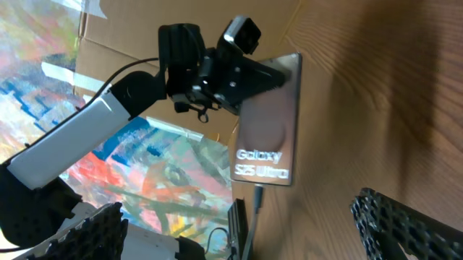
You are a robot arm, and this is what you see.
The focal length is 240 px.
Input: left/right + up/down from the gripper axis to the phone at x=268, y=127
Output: The sideways and vertical offset from the gripper's axis to the phone at x=268, y=127 is 0.044 m to the right and 0.040 m down.
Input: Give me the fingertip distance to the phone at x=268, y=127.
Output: The fingertips are 0.187 m from the phone at x=268, y=127.
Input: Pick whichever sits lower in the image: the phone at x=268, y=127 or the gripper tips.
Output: In the image, the gripper tips appear lower than the phone at x=268, y=127.
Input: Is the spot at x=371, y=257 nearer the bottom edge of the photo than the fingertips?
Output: Yes.
